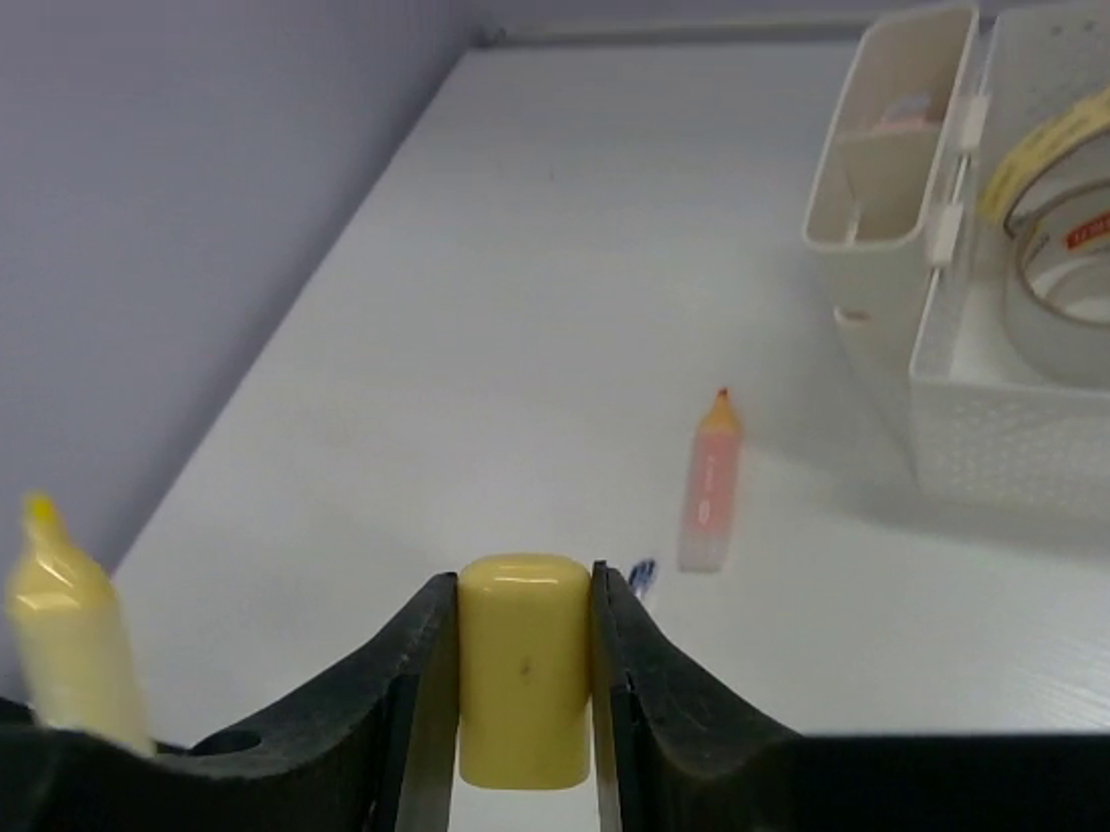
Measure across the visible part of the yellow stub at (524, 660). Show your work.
Real size ≈ 4.1 cm
Opposite edges: (524, 555), (524, 788)
Apparent size = 788 - 555 = 233 px
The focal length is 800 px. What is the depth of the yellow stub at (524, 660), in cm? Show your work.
Depth = focal length · real size / apparent size = 800 · 4.1 / 233 = 14.1 cm
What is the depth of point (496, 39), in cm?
74.4
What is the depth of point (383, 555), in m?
0.492
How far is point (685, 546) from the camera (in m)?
0.408
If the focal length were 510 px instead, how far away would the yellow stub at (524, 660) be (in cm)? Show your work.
Depth = focal length · real size / apparent size = 510 · 4.1 / 233 = 9.0 cm
